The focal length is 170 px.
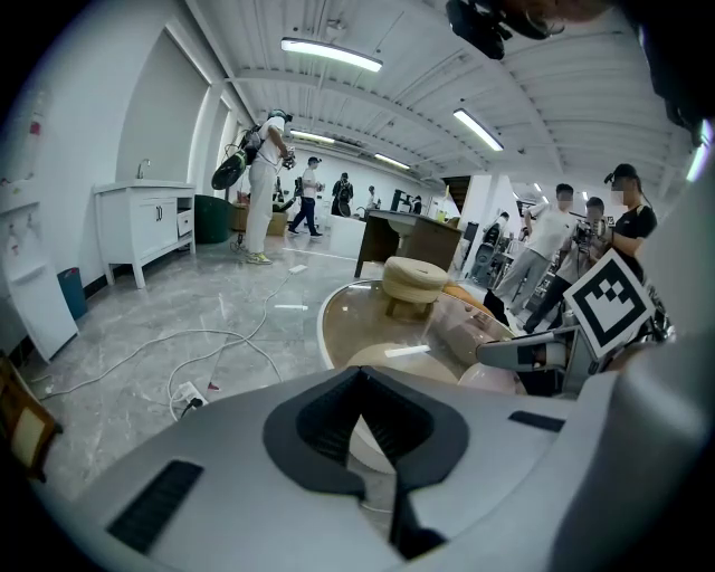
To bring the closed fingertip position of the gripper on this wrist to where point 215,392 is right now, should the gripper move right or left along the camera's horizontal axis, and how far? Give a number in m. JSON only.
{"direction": "left", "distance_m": 0.534}

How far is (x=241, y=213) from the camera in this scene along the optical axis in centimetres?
266.3

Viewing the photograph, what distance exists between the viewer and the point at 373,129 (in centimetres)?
317.3

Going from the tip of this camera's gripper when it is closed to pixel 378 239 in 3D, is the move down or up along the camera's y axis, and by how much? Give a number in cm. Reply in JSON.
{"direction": "up", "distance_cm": 53.8}

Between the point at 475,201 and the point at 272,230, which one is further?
the point at 475,201

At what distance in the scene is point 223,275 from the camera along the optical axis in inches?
49.05

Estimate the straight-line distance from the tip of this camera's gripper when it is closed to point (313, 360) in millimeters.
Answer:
725

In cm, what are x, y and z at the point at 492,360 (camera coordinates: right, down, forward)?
(15.5, 8.6, 15.5)

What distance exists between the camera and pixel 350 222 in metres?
2.627

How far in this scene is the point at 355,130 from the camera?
3371mm

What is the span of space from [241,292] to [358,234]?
205.0cm

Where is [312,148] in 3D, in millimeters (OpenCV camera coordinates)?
(-1327, -4036, 4050)

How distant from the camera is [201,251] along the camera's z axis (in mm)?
1603

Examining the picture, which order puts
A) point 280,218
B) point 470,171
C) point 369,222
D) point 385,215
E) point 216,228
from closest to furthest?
point 385,215 → point 369,222 → point 216,228 → point 280,218 → point 470,171

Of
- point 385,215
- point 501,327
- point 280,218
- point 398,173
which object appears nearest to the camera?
point 501,327

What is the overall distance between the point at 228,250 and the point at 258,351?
1.807 metres

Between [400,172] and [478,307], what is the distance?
215.69 inches

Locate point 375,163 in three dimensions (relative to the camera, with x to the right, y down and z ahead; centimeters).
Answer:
(56.2, -375.7, 451.7)

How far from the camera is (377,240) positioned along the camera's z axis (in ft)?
5.680

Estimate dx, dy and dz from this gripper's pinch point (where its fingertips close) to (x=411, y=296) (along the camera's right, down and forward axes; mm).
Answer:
(151, -21, 371)

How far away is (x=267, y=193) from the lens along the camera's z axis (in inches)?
56.77

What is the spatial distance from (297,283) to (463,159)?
5.174 metres

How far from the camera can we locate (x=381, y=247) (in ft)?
5.869

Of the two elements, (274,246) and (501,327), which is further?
(274,246)

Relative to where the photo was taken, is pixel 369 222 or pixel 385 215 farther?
pixel 369 222

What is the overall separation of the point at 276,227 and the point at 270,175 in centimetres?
186.0

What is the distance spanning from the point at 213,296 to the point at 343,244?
2.076 m
